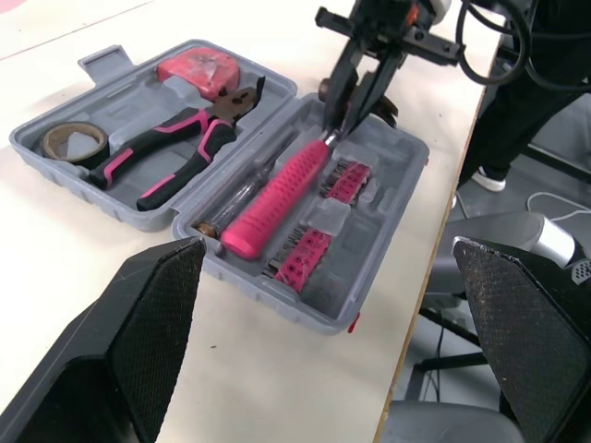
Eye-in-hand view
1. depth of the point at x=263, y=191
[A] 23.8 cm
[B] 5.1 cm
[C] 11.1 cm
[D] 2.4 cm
[A] 23.8 cm
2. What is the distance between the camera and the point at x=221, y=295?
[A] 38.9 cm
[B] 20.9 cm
[B] 20.9 cm
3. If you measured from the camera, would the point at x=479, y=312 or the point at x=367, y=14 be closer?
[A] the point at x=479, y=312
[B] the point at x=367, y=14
[A] the point at x=479, y=312
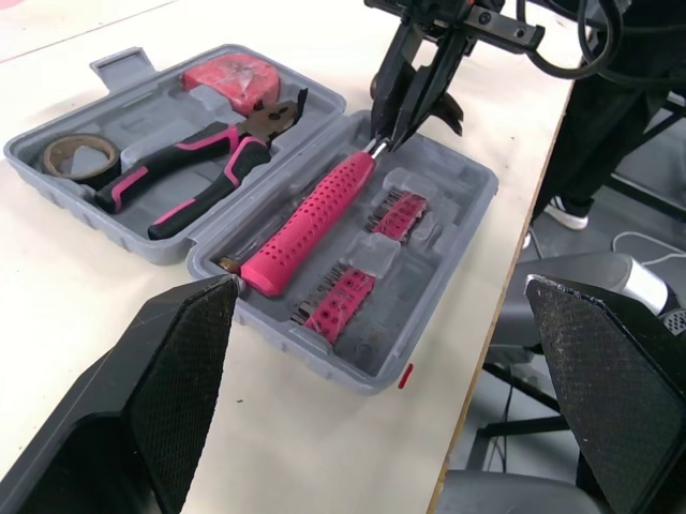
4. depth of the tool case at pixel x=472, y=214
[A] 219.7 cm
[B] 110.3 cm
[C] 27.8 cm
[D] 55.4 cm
[C] 27.8 cm
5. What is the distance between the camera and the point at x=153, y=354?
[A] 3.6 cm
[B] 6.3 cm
[B] 6.3 cm
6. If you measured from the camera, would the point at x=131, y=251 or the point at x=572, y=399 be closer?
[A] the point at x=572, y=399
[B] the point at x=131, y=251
[A] the point at x=572, y=399
